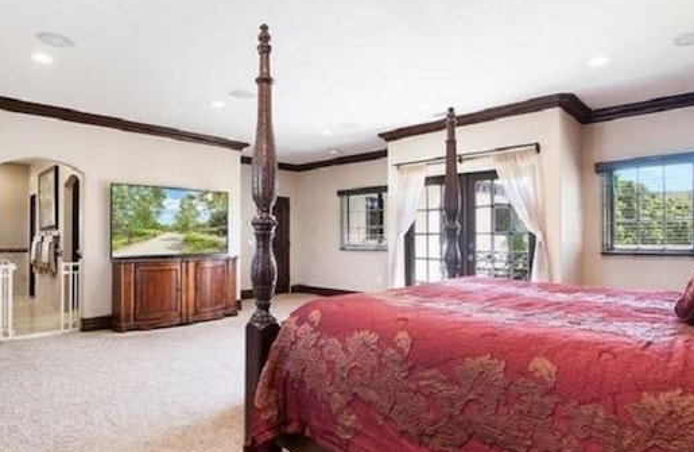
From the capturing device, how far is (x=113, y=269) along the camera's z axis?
5.67 m

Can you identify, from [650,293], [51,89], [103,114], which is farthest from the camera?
[103,114]

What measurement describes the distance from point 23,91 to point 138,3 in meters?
2.71

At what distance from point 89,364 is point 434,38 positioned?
13.3ft

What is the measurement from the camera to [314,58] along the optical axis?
3.69 m

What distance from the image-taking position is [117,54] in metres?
3.60

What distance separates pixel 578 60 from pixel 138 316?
17.9ft

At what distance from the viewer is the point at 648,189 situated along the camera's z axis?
16.5 ft

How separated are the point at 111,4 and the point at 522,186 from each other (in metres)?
4.26

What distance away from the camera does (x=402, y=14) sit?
2965 millimetres

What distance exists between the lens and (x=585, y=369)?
1.41 m

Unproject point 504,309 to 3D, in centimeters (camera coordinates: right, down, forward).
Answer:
(73, 39, 214)

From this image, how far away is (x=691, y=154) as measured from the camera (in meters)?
4.69

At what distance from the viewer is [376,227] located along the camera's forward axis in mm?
8026

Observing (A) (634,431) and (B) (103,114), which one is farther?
(B) (103,114)

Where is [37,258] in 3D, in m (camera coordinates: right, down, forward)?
(-5.75, 0.59, 8.42)

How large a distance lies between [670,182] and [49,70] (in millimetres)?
6274

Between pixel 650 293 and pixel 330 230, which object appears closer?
pixel 650 293

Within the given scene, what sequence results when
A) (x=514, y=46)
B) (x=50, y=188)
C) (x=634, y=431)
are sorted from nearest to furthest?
(x=634, y=431) < (x=514, y=46) < (x=50, y=188)

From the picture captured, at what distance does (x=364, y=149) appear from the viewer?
765 cm

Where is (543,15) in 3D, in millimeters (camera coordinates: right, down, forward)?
(1313, -1405, 2994)

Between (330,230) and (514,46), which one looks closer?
(514,46)

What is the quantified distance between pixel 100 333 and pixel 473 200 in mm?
4801
